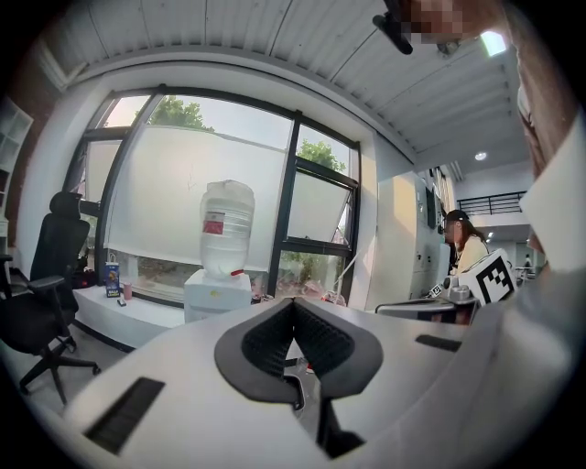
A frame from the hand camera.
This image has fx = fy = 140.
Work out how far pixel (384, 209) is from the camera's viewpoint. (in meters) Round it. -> Pixel (384, 209) sits about 1.2 m away.
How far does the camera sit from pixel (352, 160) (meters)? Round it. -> I'd estimate 1.7 m.
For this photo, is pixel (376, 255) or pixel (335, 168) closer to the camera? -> Pixel (376, 255) is closer to the camera.
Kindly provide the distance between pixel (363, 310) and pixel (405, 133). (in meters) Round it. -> The distance is about 2.5 m.
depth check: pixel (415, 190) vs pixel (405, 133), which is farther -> Pixel (405, 133) lies farther out.
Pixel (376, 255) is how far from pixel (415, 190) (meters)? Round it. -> ~0.7 m
